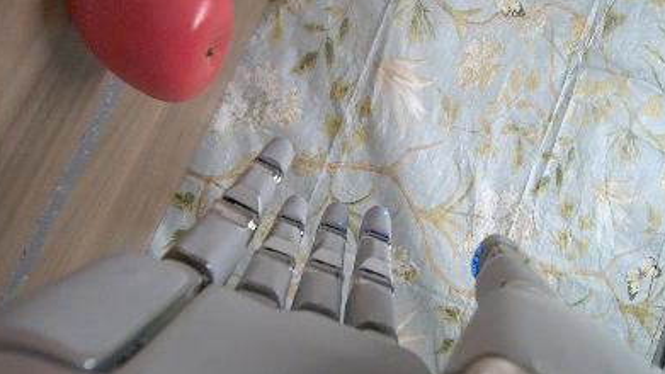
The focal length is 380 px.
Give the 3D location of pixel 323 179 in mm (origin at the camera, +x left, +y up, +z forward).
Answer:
(11, 8, 568)

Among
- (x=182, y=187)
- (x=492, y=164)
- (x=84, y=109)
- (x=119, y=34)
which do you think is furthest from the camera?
(x=492, y=164)

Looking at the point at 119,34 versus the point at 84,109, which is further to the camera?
the point at 84,109

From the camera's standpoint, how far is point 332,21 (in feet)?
1.901

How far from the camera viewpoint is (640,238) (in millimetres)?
648

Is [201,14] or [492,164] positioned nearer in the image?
[201,14]

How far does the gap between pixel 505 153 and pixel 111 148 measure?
553mm

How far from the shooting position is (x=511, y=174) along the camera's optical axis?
61.7cm

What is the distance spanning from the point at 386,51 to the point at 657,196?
547mm

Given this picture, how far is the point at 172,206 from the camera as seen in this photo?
0.530 m

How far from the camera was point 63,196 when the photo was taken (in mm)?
274

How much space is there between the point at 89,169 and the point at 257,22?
35.7cm

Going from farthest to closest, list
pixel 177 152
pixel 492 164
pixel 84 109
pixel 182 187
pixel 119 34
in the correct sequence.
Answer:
pixel 492 164 → pixel 182 187 → pixel 177 152 → pixel 84 109 → pixel 119 34

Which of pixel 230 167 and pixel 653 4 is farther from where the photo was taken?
pixel 653 4

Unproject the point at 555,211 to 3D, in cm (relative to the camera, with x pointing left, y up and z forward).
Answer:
(-38.1, -4.0, 62.7)

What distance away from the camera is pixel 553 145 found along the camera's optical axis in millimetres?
631

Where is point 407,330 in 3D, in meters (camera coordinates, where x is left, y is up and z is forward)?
(-0.119, -0.212, 0.577)

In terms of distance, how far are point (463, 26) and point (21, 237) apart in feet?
1.960

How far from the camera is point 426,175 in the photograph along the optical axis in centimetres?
58.2

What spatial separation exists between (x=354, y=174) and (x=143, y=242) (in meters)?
0.297

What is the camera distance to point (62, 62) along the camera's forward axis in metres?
0.221

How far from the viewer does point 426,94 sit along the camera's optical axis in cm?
58.8

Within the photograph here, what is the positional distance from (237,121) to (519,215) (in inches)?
18.52
